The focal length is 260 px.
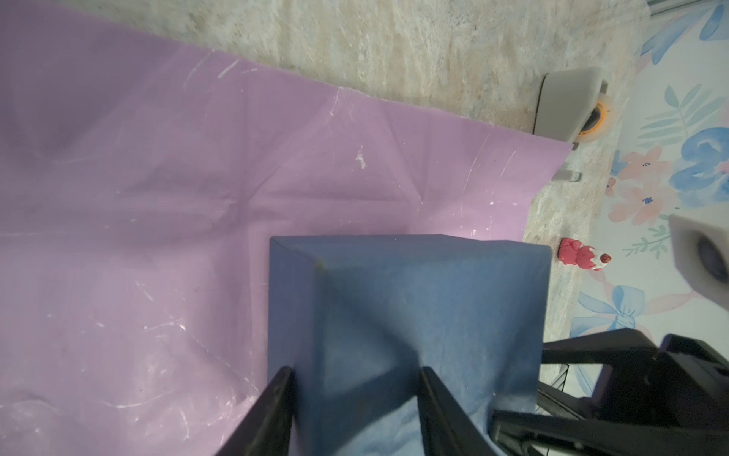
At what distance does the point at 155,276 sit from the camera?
125 millimetres

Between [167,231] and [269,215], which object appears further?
[269,215]

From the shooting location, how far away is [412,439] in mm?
97

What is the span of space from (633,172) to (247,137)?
74.4 cm

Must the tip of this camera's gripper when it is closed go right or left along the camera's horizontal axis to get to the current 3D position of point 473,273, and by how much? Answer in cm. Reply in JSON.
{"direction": "right", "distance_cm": 4.9}

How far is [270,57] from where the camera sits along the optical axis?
13.5 centimetres

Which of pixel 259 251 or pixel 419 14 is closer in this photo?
pixel 259 251

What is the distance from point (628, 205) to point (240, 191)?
74.7 cm

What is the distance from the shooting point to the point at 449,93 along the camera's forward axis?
0.705ft

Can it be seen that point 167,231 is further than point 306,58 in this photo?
No

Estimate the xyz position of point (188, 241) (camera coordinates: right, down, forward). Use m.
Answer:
(-0.087, 0.003, 0.130)

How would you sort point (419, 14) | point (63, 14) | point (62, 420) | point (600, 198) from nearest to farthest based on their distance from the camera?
point (63, 14) → point (62, 420) → point (419, 14) → point (600, 198)

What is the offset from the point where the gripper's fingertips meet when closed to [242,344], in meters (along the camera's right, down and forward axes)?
(-0.071, 0.012, 0.063)

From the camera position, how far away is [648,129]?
50.9cm

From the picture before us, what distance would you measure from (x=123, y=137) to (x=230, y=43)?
0.06 m

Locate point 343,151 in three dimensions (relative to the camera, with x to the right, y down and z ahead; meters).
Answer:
(-0.011, -0.051, 0.169)

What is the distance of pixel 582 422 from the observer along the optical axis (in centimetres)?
11.1

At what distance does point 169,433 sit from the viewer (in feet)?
0.47

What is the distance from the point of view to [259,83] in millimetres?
134

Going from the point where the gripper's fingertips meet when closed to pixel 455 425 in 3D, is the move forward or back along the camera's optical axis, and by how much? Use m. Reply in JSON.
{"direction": "back", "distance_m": 0.029}

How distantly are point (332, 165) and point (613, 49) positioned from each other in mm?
519

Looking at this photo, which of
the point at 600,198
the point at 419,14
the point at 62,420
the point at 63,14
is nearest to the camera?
the point at 63,14

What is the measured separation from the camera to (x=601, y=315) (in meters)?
0.58

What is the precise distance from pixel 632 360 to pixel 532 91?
0.880 feet

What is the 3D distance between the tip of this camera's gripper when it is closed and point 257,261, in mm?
90

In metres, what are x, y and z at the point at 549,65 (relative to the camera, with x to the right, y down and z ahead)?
(0.222, -0.183, 0.298)

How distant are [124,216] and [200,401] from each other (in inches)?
4.16
